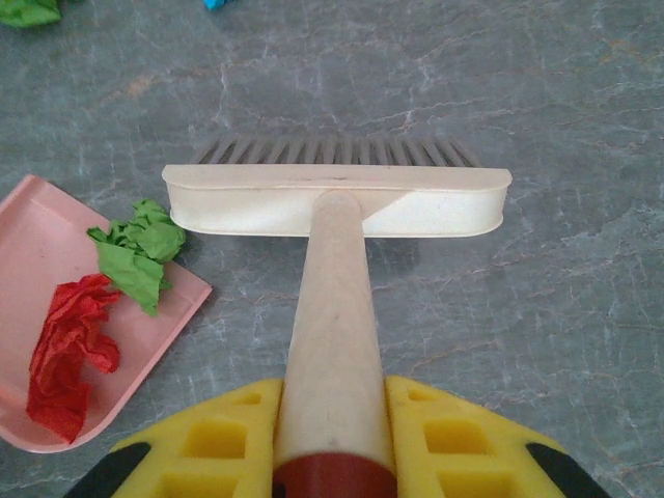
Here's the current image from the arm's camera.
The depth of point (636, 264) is 28.0 centimeters.
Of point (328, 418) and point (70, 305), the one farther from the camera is point (70, 305).
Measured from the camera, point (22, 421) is 23.5 centimeters away.
